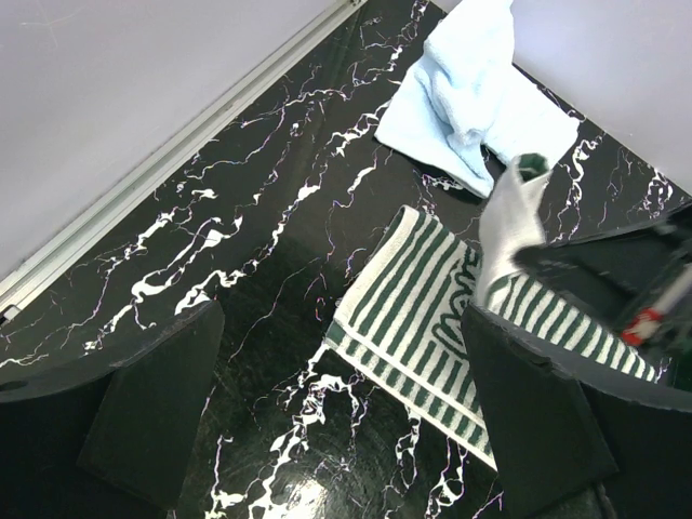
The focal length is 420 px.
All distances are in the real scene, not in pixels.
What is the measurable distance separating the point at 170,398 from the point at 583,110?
715mm

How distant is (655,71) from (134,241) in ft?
2.170

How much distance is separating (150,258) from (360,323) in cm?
20.0

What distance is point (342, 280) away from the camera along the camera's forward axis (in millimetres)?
419

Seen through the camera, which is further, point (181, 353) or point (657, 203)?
point (657, 203)

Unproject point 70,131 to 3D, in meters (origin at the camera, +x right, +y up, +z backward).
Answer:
(-0.211, 0.101, -0.317)

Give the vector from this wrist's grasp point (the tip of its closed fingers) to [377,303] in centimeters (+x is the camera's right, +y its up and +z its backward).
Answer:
(3.2, -2.0, -26.9)

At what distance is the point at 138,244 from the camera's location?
375mm

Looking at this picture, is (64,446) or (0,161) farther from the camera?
(0,161)

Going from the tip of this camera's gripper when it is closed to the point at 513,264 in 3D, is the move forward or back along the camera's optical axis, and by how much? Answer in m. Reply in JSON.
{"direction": "forward", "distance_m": 0.131}

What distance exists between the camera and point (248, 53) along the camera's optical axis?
1.531 feet

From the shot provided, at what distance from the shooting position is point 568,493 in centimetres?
8.2

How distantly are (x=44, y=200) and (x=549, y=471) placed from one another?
0.392m

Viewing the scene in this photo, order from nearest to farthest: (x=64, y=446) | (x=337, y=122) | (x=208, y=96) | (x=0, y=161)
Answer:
1. (x=64, y=446)
2. (x=0, y=161)
3. (x=208, y=96)
4. (x=337, y=122)

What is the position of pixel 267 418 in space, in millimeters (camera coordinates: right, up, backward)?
(-67, -131, -353)

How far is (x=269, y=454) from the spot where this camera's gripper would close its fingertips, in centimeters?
24.7

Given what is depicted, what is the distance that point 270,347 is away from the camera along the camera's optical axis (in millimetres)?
375

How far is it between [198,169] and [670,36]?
1.913 feet

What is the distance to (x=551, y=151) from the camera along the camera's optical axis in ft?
1.869

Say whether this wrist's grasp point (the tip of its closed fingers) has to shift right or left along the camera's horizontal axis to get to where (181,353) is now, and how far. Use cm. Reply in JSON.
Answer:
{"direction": "left", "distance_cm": 4.2}

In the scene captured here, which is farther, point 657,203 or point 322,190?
point 657,203

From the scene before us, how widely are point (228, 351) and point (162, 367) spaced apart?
27.5 centimetres

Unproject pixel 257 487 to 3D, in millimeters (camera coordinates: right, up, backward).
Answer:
(-72, -178, -333)

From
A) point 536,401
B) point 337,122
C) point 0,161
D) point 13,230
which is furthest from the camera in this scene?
point 337,122

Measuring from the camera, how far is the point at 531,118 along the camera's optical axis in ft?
1.915

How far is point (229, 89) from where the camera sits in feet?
1.519

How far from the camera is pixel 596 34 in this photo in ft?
1.807
